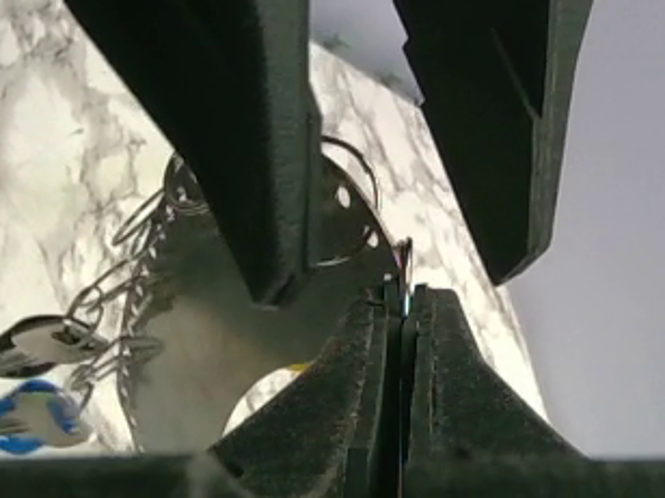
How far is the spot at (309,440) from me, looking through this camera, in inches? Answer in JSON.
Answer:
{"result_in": 3.3}
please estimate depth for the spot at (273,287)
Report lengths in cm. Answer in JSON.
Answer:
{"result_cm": 13.7}
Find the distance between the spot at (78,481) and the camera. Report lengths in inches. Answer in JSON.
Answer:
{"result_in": 1.4}
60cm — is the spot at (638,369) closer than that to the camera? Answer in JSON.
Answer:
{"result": false}
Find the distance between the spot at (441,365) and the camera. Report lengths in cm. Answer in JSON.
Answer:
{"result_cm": 10.2}
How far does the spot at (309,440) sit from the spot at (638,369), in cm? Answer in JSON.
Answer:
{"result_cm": 82.6}
